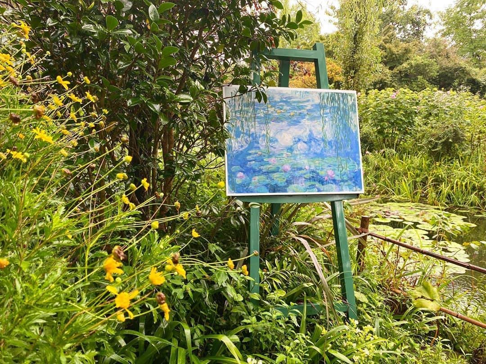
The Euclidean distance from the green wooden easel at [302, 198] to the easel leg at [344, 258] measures forty-two centimetres.
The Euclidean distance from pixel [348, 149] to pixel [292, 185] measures forty-four centimetres.
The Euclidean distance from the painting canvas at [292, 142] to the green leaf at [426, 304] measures one hundred twenty centimetres.
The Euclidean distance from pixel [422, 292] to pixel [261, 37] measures one hundred seventy-three centimetres.
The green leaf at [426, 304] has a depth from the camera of two hundred twenty-two centimetres.
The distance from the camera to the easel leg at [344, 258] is two hundred twenty-four centimetres.
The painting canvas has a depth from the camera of two hundred twenty-six centimetres.
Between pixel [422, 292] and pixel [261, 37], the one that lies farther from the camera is pixel [422, 292].
